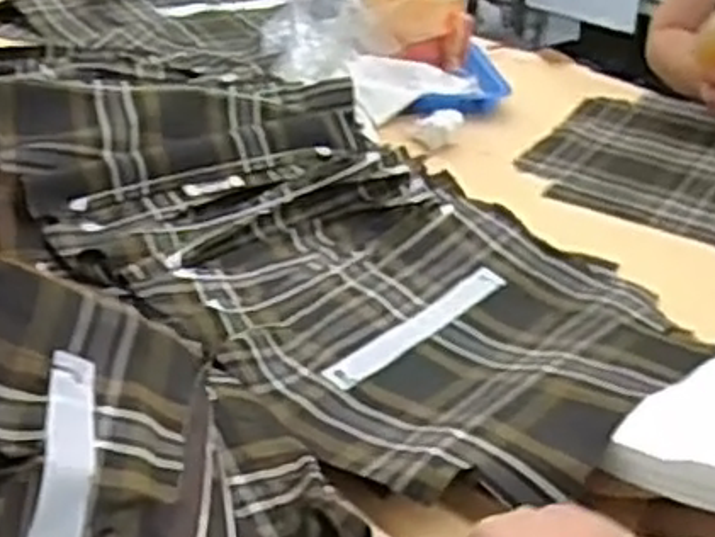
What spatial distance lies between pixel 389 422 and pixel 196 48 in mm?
785

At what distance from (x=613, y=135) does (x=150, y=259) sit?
0.621m

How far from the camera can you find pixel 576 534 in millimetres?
494

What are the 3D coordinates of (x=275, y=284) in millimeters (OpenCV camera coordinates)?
(-68, 13, 878)

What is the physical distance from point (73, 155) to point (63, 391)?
43.8cm

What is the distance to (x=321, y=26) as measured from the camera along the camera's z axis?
123.1 centimetres

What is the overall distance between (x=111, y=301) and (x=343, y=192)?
0.427 metres

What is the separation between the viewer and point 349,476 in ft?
2.217

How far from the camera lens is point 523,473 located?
0.669m

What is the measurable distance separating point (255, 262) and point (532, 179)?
0.371 metres

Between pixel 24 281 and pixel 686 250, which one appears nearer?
pixel 24 281

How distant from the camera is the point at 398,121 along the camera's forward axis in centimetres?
121.7

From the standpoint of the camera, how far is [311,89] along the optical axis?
1166 millimetres

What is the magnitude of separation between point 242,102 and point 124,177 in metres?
0.180

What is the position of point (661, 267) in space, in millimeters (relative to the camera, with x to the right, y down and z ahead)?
(283, -1, 999)

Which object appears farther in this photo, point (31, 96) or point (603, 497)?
point (31, 96)

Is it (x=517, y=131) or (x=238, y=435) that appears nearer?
(x=238, y=435)

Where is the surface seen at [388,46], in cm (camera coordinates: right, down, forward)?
(3.7, -26.7, 128.3)

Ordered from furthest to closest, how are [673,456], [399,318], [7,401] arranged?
1. [399,318]
2. [673,456]
3. [7,401]

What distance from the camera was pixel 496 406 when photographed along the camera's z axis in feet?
2.388

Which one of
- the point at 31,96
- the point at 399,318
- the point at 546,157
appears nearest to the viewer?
the point at 399,318

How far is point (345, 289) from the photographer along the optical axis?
86.8cm

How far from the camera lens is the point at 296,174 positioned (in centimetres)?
104.7
